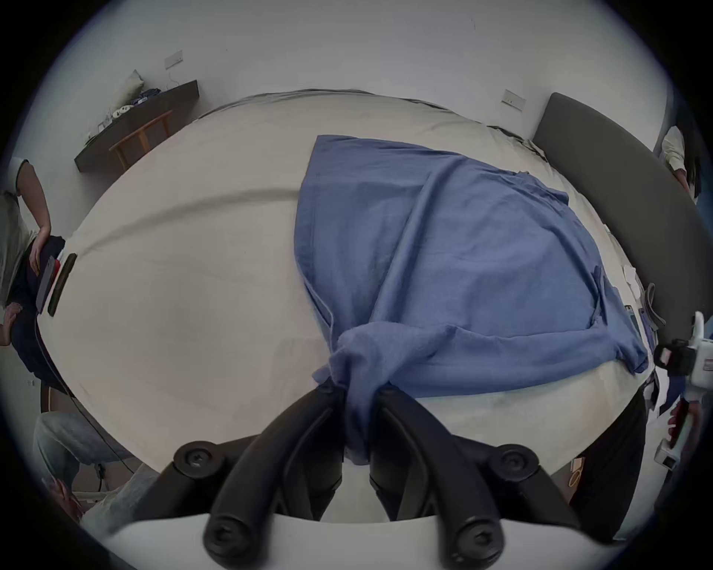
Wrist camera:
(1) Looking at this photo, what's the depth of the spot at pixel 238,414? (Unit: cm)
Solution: 11.3 cm
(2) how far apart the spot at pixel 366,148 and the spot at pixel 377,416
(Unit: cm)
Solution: 40.8 cm
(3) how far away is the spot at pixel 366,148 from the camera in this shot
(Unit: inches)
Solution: 13.4 in
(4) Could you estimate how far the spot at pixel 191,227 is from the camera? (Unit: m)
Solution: 0.200 m
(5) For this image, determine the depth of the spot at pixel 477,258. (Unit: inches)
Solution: 8.1 in
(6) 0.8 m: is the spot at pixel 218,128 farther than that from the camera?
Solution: no
